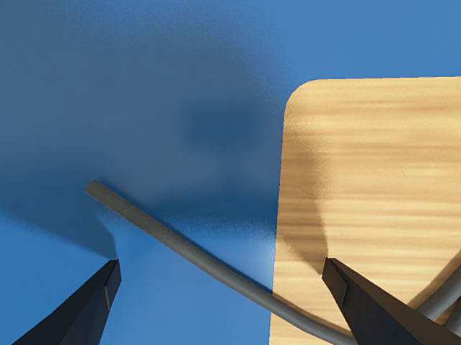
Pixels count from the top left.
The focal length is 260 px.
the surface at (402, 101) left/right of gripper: right
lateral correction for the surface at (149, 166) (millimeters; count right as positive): -31
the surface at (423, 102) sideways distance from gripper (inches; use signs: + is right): 2.9
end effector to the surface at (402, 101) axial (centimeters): 0.9
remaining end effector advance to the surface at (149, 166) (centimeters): 1.4
